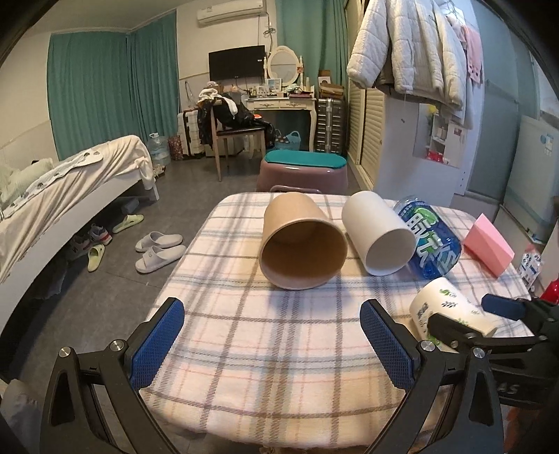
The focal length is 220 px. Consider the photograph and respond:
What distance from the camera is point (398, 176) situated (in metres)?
1.078

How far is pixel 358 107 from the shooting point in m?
1.653

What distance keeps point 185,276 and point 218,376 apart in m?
0.134

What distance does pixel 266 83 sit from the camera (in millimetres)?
2044

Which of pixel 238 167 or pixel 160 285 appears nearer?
pixel 160 285

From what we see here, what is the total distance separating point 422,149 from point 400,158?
0.567 ft

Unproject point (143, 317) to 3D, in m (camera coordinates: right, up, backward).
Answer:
(-0.533, -0.326, -0.741)

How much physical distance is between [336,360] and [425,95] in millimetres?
1161

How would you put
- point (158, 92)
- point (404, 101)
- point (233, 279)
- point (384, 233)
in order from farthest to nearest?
point (158, 92), point (404, 101), point (233, 279), point (384, 233)

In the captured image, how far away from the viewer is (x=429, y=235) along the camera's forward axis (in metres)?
0.204

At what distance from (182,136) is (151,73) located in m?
1.407

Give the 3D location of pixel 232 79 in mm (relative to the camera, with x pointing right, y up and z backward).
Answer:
(-488, 2008, -2136)

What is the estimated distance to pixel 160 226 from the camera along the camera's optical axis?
4.203 feet

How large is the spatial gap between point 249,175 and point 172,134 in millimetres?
1825

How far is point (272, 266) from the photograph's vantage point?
23.1 cm

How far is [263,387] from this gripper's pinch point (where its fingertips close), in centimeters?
8.7

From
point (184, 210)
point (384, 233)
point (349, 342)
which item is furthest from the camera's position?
point (184, 210)

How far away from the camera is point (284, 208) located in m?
0.219

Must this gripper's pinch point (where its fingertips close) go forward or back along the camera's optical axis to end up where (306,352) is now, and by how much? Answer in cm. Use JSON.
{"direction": "forward", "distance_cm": 3.8}

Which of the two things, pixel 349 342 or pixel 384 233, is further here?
pixel 384 233

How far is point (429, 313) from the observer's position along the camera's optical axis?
143 millimetres

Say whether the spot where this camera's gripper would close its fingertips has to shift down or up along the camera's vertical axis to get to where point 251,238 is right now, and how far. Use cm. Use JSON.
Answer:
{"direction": "up", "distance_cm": 3.6}

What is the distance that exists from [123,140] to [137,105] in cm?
227.2

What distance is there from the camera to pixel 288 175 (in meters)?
0.706

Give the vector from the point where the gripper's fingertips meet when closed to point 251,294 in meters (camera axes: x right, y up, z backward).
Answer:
(-0.021, -0.025, -0.095)

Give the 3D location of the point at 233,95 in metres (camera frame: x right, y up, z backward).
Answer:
(-0.471, 1.775, -2.210)
